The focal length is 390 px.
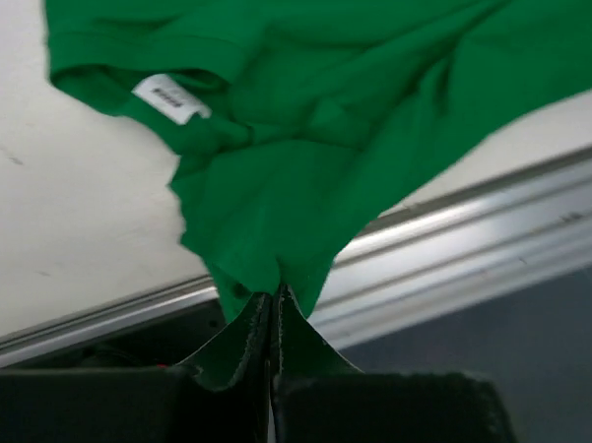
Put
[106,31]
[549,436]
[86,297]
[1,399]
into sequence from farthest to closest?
1. [549,436]
2. [86,297]
3. [106,31]
4. [1,399]

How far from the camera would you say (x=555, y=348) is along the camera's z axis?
35.1 centimetres

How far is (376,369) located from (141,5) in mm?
318

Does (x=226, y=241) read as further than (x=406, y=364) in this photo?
No

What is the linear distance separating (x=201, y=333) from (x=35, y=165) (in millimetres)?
165

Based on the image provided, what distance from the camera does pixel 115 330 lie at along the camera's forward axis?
11.29 inches

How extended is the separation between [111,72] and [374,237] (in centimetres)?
21.1

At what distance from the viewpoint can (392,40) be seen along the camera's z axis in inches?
9.64

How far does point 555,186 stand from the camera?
0.993ft

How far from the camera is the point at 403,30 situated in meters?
0.24

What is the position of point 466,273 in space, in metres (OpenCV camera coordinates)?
(0.140, 0.043, 0.314)

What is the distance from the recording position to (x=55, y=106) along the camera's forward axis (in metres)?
0.24

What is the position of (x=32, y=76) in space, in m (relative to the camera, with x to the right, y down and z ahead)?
(-0.165, -0.091, 0.238)

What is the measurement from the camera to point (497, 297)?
32.7cm

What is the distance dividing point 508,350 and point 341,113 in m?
0.27

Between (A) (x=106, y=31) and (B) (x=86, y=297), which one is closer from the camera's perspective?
(A) (x=106, y=31)

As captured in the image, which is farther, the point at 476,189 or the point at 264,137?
the point at 476,189

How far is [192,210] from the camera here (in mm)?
260

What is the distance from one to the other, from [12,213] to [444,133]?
29.6 centimetres

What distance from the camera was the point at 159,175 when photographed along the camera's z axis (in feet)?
0.87

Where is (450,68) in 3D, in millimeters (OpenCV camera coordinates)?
(99, -98, 243)

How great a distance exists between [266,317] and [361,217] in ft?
0.53

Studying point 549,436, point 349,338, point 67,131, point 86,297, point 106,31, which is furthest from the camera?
point 549,436
